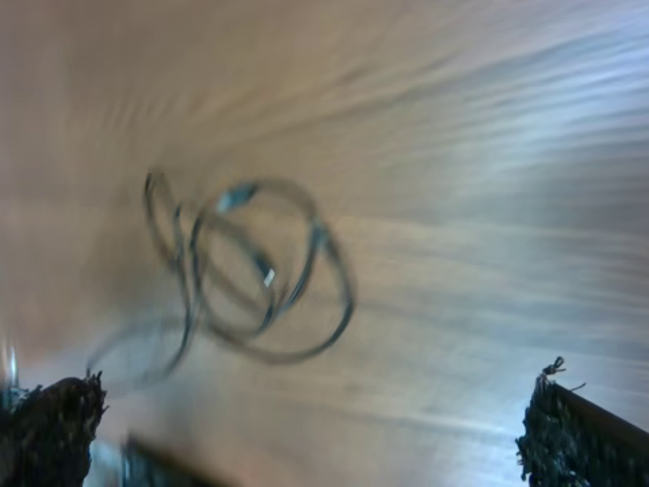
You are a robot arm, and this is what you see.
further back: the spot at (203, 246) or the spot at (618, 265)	the spot at (203, 246)
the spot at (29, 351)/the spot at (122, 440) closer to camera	the spot at (122, 440)
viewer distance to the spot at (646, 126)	26 cm
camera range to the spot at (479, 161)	31 cm
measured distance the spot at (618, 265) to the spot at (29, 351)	98 cm
